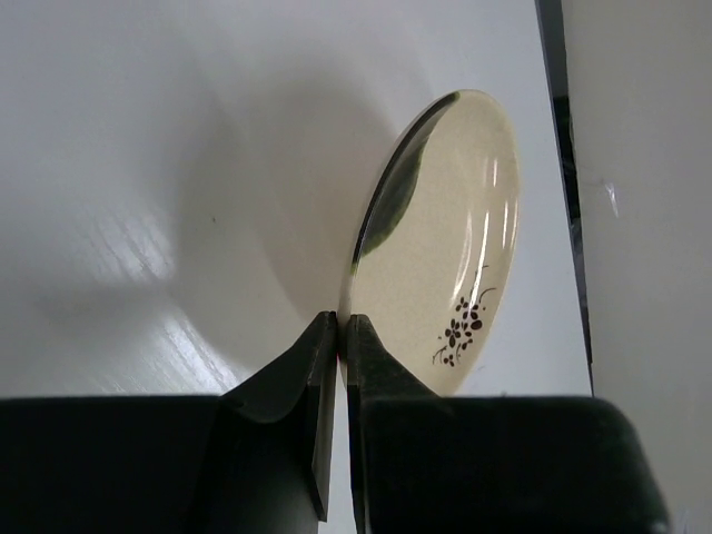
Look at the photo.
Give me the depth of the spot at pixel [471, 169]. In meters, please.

0.191 meters

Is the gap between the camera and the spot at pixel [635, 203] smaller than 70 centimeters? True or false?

True

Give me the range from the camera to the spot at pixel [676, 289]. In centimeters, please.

48.4 centimeters

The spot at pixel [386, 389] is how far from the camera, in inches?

3.2 inches

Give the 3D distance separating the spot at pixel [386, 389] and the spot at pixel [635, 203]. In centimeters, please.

47.7 centimeters

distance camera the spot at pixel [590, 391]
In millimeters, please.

592 millimeters

